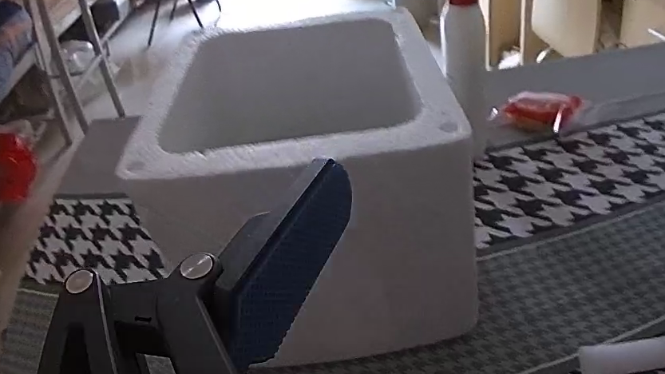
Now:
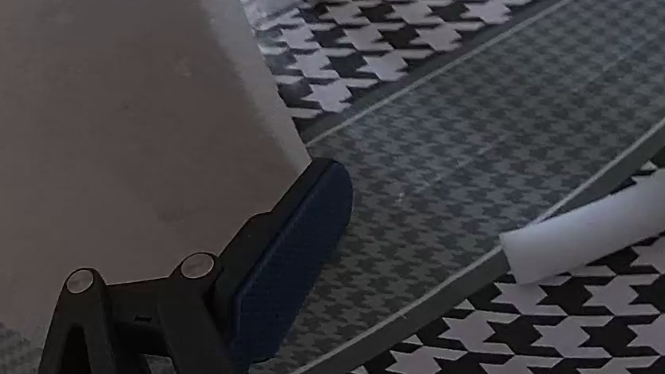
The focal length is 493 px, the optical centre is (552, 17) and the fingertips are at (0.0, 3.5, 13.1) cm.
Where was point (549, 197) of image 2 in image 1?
[613, 332]
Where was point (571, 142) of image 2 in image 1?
[634, 303]
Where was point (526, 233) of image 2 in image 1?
[594, 349]
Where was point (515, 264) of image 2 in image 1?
[583, 366]
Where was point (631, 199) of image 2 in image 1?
[663, 342]
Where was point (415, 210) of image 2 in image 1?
[526, 322]
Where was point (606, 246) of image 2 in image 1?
[641, 366]
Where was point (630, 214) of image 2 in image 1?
[660, 351]
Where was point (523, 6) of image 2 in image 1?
[620, 205]
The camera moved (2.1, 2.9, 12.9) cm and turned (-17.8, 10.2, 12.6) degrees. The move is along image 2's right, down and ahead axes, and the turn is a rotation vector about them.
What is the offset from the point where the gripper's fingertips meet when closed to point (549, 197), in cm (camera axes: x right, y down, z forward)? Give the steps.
Same point in image 1: (613, 332)
Lens distortion: too large to triangulate
Depth ≈ 19.5 cm
Right of the camera ≈ -0.1 cm
Down from the camera ≈ 7.5 cm
From the fingertips = (right, down, depth) - fingertips = (-0.1, 7.5, 19.5) - (0.0, 3.5, 13.1) = (-0.1, 4.0, 6.4) cm
Would the fingertips close on that exact spot? no
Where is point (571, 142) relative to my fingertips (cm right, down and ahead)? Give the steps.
Same point in image 1: (634, 303)
Lens distortion: too large to triangulate
Depth ≈ 21.7 cm
Right of the camera = (x - centre x) × depth / focal length = (571 - 552) × 21.7 / 493 = 0.8 cm
Down from the camera = (y - centre y) × depth / focal length = (142 - 17) × 21.7 / 493 = 5.5 cm
From the fingertips = (right, down, depth) - fingertips = (0.8, 5.5, 21.7) - (0.0, 3.5, 13.1) = (0.8, 2.0, 8.6) cm
Would the fingertips close on that exact spot? no
